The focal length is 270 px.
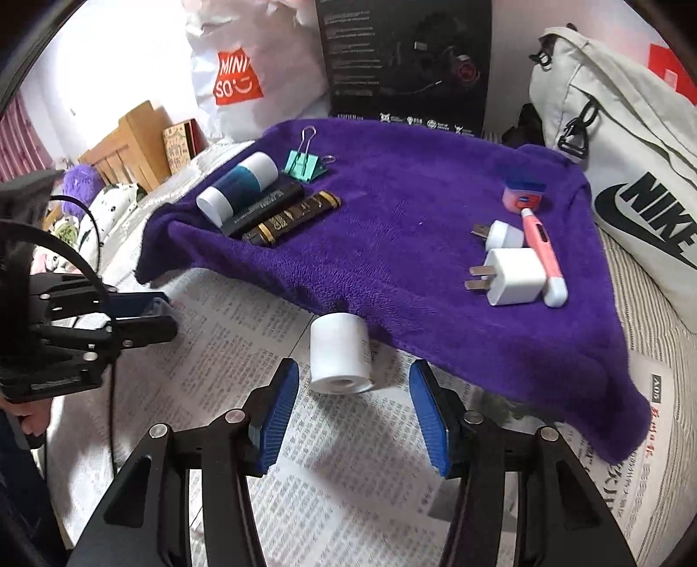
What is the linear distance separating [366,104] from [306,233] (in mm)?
239

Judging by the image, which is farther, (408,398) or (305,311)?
(305,311)

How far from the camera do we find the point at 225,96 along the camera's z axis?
259 millimetres

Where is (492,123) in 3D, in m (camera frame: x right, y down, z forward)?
(0.210, -0.263, 0.306)

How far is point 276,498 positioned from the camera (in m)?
0.098

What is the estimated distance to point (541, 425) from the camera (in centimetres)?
10.3

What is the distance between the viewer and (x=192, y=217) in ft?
0.641

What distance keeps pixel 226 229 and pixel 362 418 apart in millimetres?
171

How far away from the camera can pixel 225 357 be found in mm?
145

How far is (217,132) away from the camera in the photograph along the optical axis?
0.335m

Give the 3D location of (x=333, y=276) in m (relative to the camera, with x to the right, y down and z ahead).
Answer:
(-0.010, -0.009, 0.123)

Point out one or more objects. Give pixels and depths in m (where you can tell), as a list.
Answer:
- white paper roll (340, 356): 0.110 m
- pink pen (543, 255)
- newspaper (227, 349): 0.149 m
- small pink jar (523, 195): 0.170 m

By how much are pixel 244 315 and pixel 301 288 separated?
2.05 inches

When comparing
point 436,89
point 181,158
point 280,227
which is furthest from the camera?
point 181,158

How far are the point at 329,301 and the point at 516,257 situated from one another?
10.5cm

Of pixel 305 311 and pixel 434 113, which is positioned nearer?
pixel 305 311

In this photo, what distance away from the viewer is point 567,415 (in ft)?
0.317

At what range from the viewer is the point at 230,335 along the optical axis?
15.4 cm
